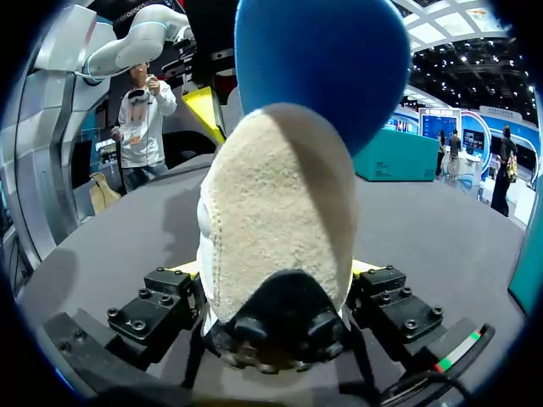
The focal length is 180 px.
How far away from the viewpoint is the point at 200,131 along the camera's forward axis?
2343mm

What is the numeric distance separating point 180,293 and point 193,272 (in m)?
0.021

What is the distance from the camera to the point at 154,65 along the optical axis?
209.2 centimetres

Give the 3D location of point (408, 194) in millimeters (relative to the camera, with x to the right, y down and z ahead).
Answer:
(299, -1, 324)

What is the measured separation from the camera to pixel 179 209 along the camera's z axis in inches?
10.48

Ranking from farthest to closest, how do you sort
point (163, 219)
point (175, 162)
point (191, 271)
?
point (175, 162) → point (163, 219) → point (191, 271)

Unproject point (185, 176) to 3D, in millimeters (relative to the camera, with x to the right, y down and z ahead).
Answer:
(-261, -54, 474)

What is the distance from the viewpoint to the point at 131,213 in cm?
24.7

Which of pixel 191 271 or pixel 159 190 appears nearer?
pixel 191 271

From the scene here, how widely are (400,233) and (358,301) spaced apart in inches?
6.69

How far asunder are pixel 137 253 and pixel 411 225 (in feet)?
1.190

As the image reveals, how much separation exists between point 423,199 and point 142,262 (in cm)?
48.9

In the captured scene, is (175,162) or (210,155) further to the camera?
(175,162)

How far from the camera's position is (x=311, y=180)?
0.055 m

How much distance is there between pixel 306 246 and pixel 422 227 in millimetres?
249

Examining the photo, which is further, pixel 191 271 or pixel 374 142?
pixel 374 142

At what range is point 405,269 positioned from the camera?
0.131 m

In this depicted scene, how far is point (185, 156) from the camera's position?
2371mm

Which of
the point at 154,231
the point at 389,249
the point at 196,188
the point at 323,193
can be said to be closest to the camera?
the point at 323,193

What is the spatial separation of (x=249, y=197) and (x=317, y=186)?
2.1 cm

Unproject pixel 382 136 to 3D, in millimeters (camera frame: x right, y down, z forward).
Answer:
(262, -143, 370)

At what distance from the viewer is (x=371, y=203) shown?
0.941 ft

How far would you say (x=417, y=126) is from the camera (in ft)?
15.943
